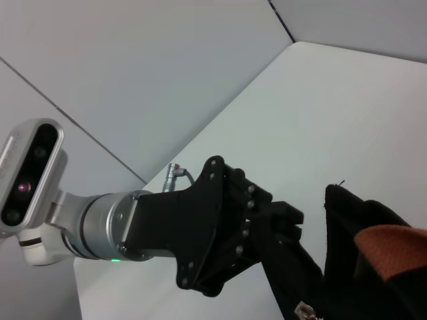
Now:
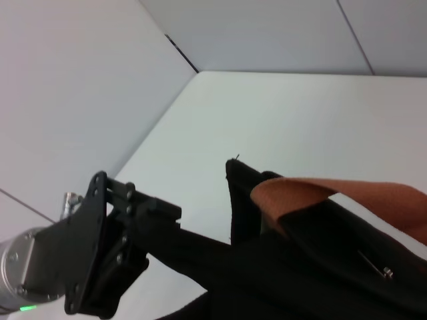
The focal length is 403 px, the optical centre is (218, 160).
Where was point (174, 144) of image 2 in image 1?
[258, 116]
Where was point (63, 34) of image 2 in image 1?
out of view
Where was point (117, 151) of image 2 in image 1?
[201, 114]
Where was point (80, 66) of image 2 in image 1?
[177, 24]
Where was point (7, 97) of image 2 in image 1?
[107, 48]
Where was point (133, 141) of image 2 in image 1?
[217, 105]
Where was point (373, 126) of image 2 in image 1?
out of view
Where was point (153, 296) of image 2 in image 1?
hidden
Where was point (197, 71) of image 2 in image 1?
[294, 41]
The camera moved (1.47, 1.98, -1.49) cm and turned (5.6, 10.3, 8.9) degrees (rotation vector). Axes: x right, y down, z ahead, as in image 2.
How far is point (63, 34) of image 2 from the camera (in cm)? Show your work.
Match in image 1: out of view, so can't triangulate
Depth: about 69.1 cm
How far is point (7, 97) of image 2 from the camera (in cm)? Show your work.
Match in image 1: (107, 48)
Lens distortion: small
Without the rotation = (107, 48) rotated by (-5.6, -10.3, -8.9) degrees = (13, 108)
Shift in y = 108 - 97 = 11 px
Pixels from centre = 108 - 160 = -52 px
Depth = (focal length * move down - pixels from centre * move ahead) / shift = (403 * 1.98 - (-52) * (-1.49)) / 11 = (797.94 - 77.48) / 11 = 720.46 / 11 = 65.5 cm
